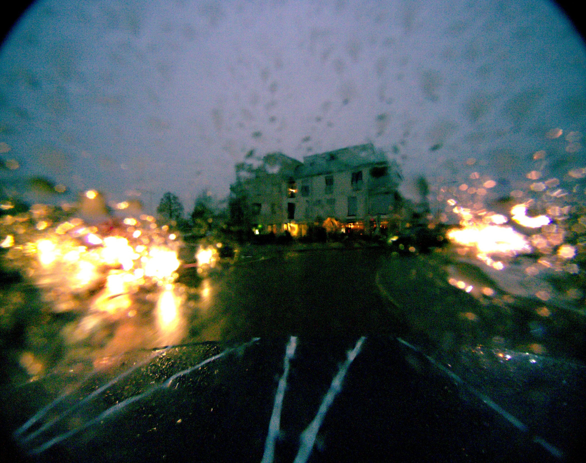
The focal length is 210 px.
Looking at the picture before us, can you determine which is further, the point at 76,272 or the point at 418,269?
the point at 76,272

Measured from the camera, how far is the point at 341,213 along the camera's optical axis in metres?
27.1

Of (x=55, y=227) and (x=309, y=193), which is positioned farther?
(x=55, y=227)

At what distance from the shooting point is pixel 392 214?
2347 cm

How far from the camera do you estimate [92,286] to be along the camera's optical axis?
22.0ft

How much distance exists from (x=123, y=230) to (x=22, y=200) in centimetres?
5471

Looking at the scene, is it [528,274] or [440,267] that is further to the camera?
[440,267]

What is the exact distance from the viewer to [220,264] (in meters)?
10.5

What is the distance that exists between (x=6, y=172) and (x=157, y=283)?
58.5 feet

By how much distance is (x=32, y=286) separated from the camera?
240 inches

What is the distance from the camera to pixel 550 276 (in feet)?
17.6

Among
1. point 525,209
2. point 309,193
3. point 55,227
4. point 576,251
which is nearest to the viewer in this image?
point 576,251

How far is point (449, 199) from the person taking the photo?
29.3m

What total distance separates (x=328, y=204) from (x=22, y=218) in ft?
91.1

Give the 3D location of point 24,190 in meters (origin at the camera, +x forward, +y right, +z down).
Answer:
(14.82, -19.40, -3.12)

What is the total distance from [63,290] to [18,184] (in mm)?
16260

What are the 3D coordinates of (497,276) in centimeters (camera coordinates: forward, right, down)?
(581, 576, 120)

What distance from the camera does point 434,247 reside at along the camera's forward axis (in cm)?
1271

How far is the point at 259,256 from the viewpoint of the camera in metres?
14.3

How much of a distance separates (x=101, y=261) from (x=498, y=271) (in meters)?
17.9

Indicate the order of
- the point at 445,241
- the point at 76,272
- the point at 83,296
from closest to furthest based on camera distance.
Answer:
1. the point at 83,296
2. the point at 76,272
3. the point at 445,241

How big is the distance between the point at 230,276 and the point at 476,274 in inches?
319

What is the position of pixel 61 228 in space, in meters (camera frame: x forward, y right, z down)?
(50.67, -57.28, -1.23)
